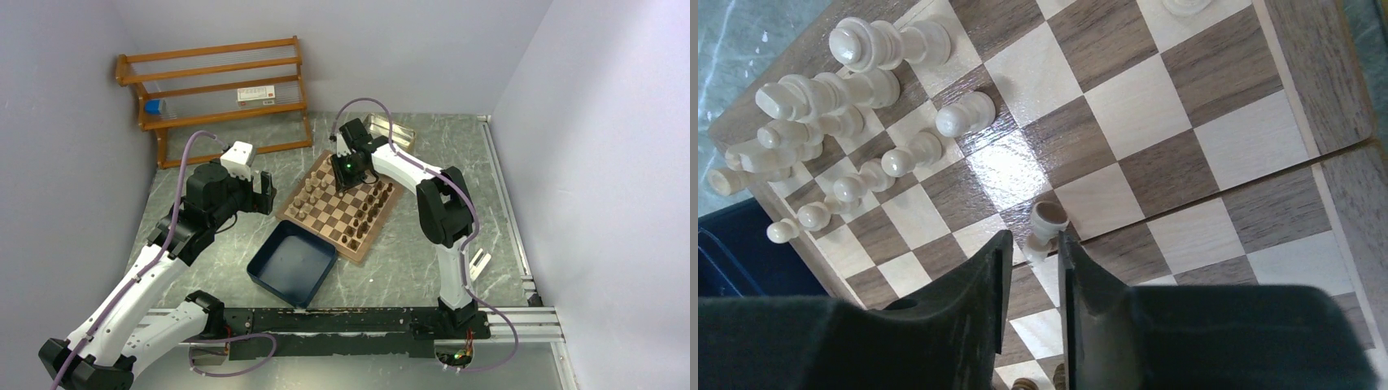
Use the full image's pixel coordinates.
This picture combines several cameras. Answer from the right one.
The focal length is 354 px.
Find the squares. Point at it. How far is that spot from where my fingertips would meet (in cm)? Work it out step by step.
Where the fingertips would meet: pixel (1035, 237), depth ≈ 14.9 cm
Squares: pixel (1153, 105), depth ≈ 13.1 cm
Ahead = object depth - fingertip depth = 13.1 - 14.9 = -1.8 cm
Right of the fingertips ≈ 4.5 cm
Down from the fingertips ≈ -5.1 cm
Total distance = sqrt(ahead^2 + right^2 + down^2) = sqrt((-1.8)^2 + 4.5^2 + (-5.1)^2) = 7.0 cm
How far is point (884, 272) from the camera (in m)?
0.21
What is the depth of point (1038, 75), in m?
0.14
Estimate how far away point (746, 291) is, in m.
0.20
